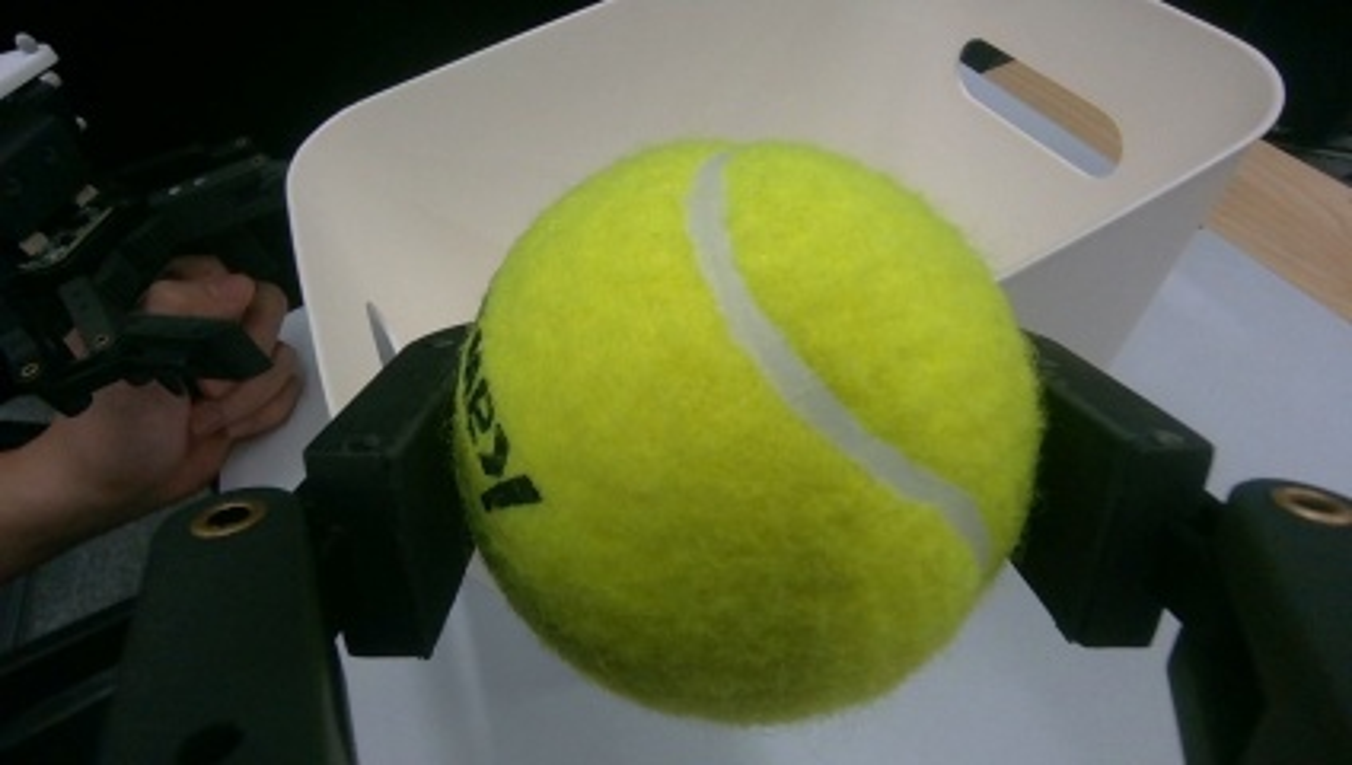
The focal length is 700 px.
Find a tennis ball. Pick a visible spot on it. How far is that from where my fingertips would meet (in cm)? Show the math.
Where the fingertips would meet: at (729, 422), depth ≈ 11.2 cm
Tennis ball: at (744, 422), depth ≈ 6.0 cm
Ahead = object depth − fingertip depth = 6.0 − 11.2 = -5.2 cm
Right of the fingertips ≈ -0.3 cm
Down from the fingertips ≈ -0.3 cm
Total distance = √(ahead² + right² + down²) = √((-5.2)² + (-0.3)² + (-0.3)²) = 5.2 cm
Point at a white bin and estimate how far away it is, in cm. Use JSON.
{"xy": [428, 170], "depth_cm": 26.5}
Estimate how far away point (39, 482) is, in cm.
29.5
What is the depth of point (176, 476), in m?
0.32
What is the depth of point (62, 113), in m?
0.26
